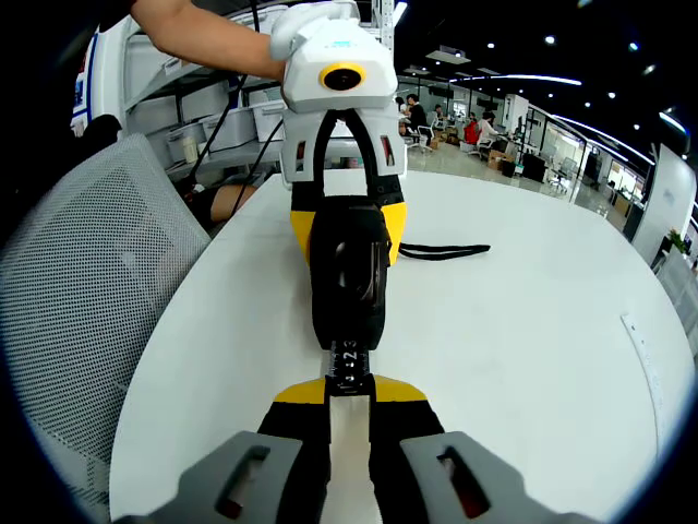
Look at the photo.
Prompt: Work out how far the surface at (504,107) is from the camera's viewpoint.
Response: The range from the camera to the surface at (504,107) is 376 cm.

Prompt: please estimate depth for the blade @ (346,361)
Response: The z-distance from the camera to the blade @ (346,361) is 12 cm.

Prompt: Is the camera closer to the surface at (490,121) than to the surface at (275,268)? Write 1 for yes and 0 for no.
Response: 0

